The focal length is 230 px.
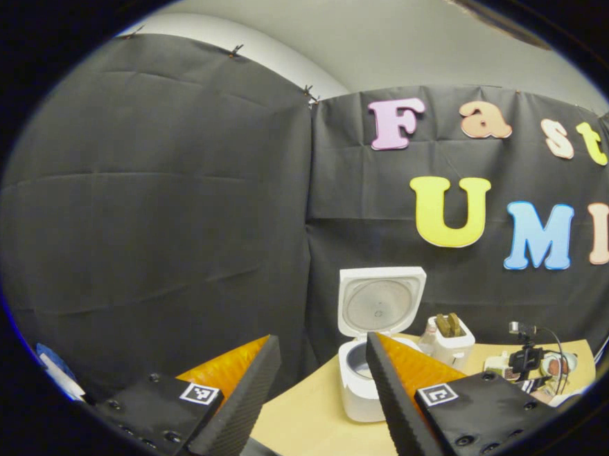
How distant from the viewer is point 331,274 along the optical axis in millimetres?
1139

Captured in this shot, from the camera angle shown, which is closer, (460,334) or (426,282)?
(460,334)

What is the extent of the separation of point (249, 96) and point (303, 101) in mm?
487

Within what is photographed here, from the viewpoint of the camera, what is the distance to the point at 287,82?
108.7cm

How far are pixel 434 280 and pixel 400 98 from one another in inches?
43.64

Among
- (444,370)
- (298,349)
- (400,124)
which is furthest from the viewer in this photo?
(298,349)

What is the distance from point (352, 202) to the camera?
109.2 cm

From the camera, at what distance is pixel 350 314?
63.0 cm

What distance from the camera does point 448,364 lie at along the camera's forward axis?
48.0cm

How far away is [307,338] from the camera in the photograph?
1.20 metres

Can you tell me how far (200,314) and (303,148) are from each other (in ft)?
3.58

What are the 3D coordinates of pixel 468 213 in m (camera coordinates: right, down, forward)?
(0.697, -0.080, 0.757)

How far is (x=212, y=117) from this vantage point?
72.3 cm

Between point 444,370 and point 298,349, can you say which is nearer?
point 444,370

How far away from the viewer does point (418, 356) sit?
3.73 inches

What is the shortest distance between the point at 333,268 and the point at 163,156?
969 mm

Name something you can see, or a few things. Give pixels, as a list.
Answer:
- cooker (364, 376)

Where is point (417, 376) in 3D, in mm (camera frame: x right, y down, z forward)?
(53, 83, 74)
